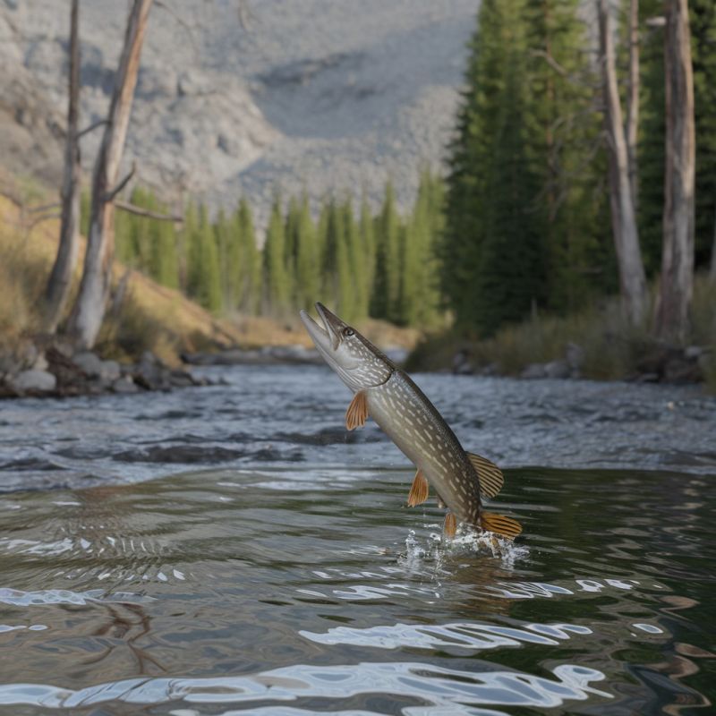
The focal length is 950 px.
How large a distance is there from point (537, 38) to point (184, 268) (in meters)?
51.1

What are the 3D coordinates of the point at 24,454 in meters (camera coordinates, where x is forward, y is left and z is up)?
(7.45, 2.63, -0.76)

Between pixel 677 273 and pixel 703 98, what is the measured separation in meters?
7.62

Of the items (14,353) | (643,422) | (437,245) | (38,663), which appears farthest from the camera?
(437,245)

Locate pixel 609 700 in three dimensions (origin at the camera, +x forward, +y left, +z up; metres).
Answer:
(2.37, -0.63, -0.86)

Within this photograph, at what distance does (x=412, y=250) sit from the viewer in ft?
258

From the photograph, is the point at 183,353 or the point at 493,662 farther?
the point at 183,353

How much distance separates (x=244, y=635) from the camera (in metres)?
2.84

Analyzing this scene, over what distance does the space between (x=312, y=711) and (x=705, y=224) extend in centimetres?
2218

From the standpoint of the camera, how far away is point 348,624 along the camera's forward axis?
2.97 m

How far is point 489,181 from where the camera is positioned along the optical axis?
31953 mm

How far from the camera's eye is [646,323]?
17859 mm

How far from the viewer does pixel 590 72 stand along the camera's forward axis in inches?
1009

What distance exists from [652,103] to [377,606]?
75.1ft

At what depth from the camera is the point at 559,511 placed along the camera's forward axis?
17.1 feet

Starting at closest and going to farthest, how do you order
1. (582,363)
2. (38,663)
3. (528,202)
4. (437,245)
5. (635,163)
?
1. (38,663)
2. (582,363)
3. (635,163)
4. (528,202)
5. (437,245)

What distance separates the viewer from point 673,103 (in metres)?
16.5

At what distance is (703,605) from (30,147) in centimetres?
7870

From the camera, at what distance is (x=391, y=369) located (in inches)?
142

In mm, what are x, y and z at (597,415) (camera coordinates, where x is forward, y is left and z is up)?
(10695, -2709, -653)

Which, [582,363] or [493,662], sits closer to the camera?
[493,662]

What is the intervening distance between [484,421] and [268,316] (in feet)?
212

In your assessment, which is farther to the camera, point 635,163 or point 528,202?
point 528,202
